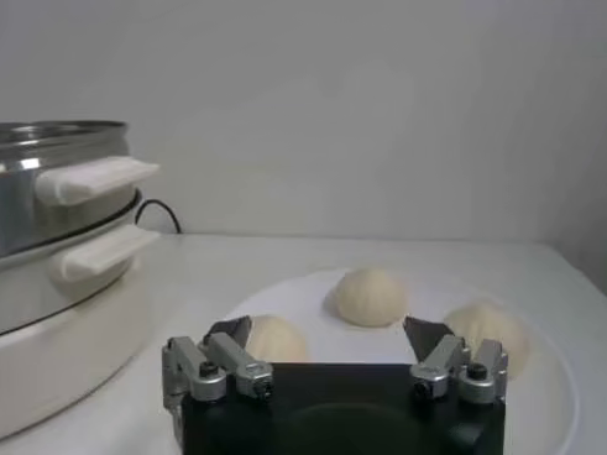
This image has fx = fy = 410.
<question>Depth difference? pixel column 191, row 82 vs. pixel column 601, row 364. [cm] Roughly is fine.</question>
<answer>28</answer>
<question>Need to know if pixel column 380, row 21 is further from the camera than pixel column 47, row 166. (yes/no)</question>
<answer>Yes.</answer>
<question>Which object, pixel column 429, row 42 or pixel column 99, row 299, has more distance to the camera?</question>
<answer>pixel column 429, row 42</answer>
